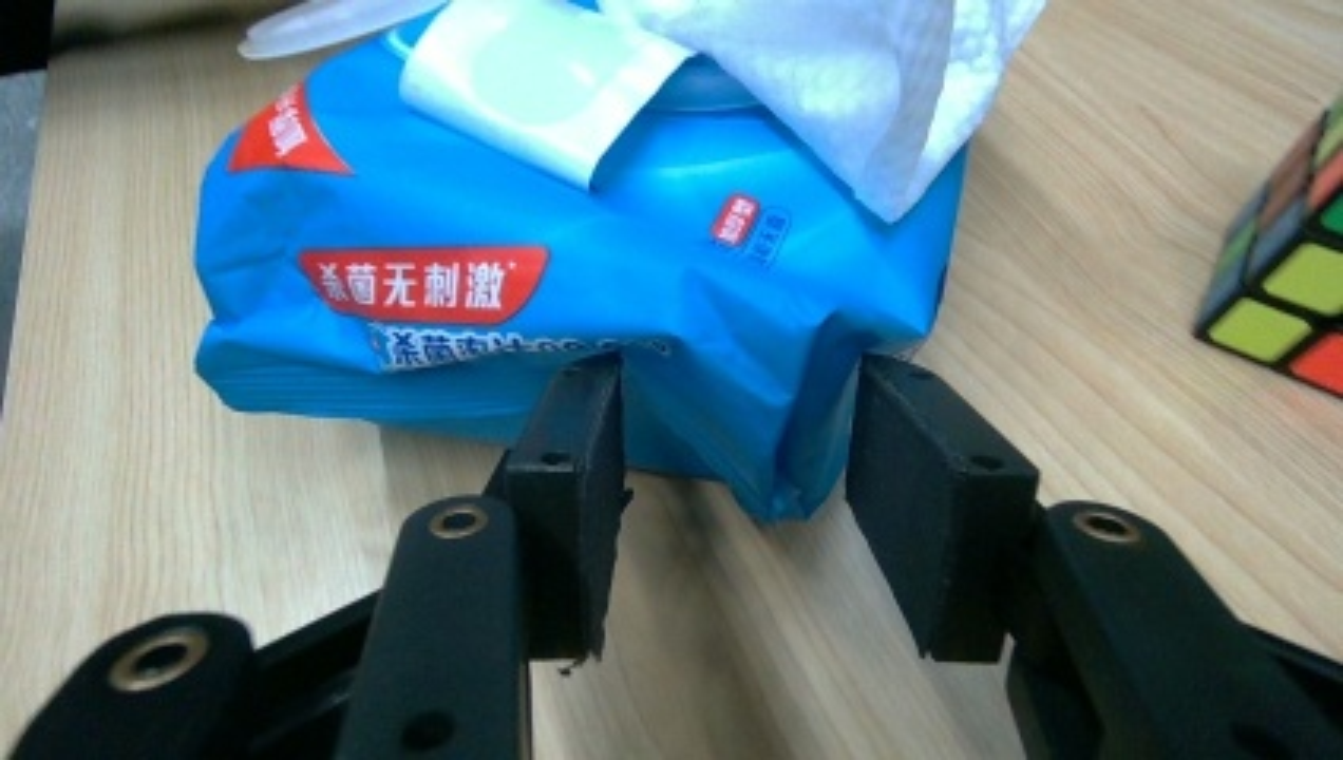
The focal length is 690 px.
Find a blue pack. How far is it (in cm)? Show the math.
Position in the image: (416, 273)
Endpoints: (203, 183), (925, 333)
Span in pixels = sqrt((925 - 203)^2 + (333 - 183)^2) = 737 px
True span: about 11.1 cm
Distance from the camera = focal length * true span / span in pixels = 690 * 11.1 / 737 = 10.4 cm
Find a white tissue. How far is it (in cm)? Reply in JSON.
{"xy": [875, 71], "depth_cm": 9.1}
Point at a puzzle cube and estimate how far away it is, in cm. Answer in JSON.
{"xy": [1271, 318], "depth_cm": 16.2}
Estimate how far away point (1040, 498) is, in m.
0.151
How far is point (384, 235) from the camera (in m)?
0.097
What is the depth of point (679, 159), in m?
0.104
